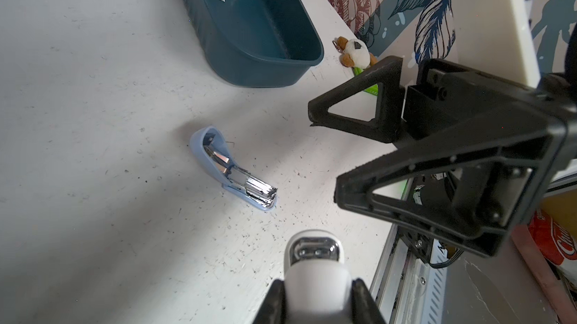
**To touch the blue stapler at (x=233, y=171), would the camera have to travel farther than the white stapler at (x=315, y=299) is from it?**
yes

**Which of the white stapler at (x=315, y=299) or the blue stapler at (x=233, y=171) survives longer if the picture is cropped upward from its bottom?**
the blue stapler

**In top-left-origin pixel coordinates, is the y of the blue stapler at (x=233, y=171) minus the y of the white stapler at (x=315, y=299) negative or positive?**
negative

